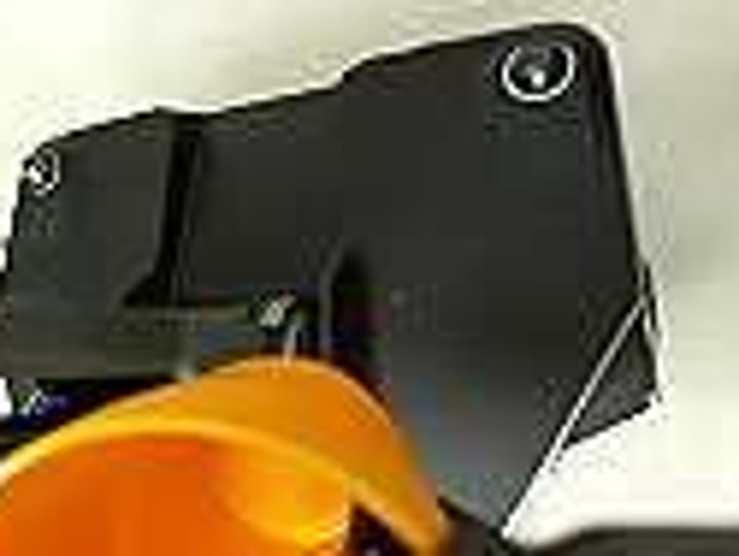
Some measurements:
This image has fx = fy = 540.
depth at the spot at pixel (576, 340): 0.40 meters
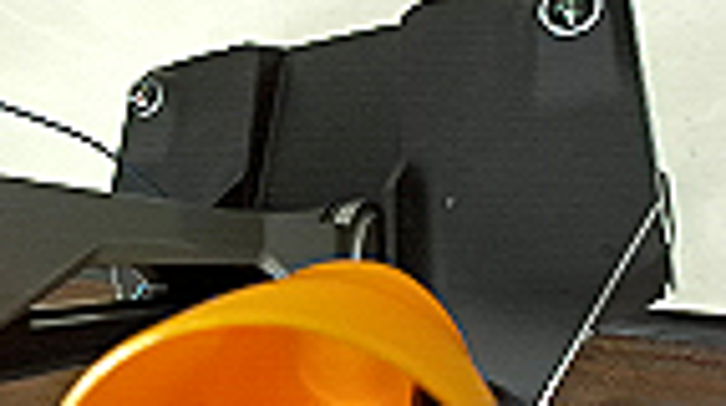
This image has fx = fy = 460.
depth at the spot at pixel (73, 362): 0.23 meters
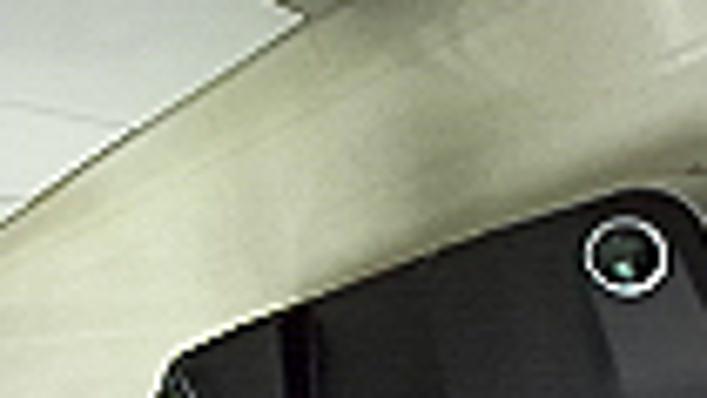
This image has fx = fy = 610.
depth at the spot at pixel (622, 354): 0.42 meters
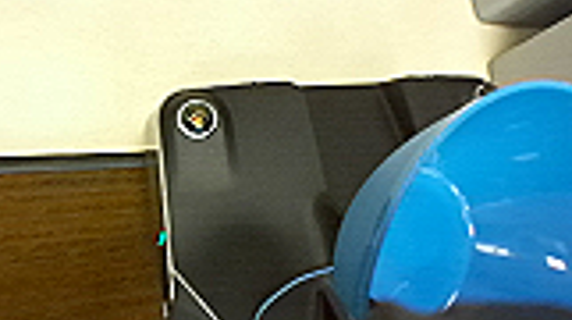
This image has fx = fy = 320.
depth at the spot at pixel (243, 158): 0.46 meters
